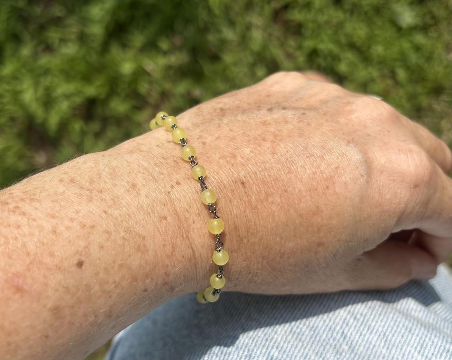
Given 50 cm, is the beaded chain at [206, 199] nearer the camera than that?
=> yes
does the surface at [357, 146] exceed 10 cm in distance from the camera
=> yes
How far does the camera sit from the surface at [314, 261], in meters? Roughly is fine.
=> 0.22
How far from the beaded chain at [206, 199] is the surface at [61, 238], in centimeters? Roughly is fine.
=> 5
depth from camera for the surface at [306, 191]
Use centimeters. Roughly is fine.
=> 21
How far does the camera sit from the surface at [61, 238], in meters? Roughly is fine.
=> 0.19
